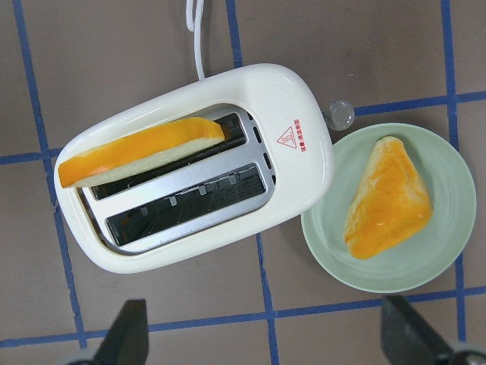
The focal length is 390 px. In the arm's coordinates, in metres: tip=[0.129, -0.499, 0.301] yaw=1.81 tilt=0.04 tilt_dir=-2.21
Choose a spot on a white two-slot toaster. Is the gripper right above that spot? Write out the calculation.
White two-slot toaster: pixel (298, 174)
Going straight down, the gripper lands at: (253, 224)
Error right in the image ≈ 0.034 m
Error up in the image ≈ 0.039 m
Image right, in the arm's axes = (cos(yaw), sin(yaw)) = (cos(1.81), sin(1.81)) = (-0.237, 0.972)
Image up, in the arm's axes = (-sin(yaw), cos(yaw)) = (-0.972, -0.237)
Move = error right × image right + error up × image up = 0.034 × (-0.237, 0.972) + 0.039 × (-0.972, -0.237) = (-0.046, 0.024) m
Goal = tip + move = (0.129, -0.499) + (-0.046, 0.024) = (0.083, -0.475) m
Length of the move = √((-0.046)² + 0.024²) = 0.052 m
Lined up (within 0.02 m)? 0.052 ≥ 0.02, so no
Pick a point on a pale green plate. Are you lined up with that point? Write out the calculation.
Pale green plate: pixel (447, 265)
Going straight down, the gripper lands at: (253, 224)
Error right in the image ≈ 0.227 m
Error up in the image ≈ -0.086 m
Image right, in the arm's axes = (cos(yaw), sin(yaw)) = (cos(1.81), sin(1.81)) = (-0.237, 0.972)
Image up, in the arm's axes = (-sin(yaw), cos(yaw)) = (-0.972, -0.237)
Move = error right × image right + error up × image up = 0.227 × (-0.237, 0.972) + (-0.086) × (-0.972, -0.237) = (0.030, 0.241) m
Goal = tip + move = (0.129, -0.499) + (0.030, 0.241) = (0.159, -0.258) m
Length of the move = √(0.030² + 0.241²) = 0.243 m
Lined up (within 0.02 m)? 0.243 ≥ 0.02, so no
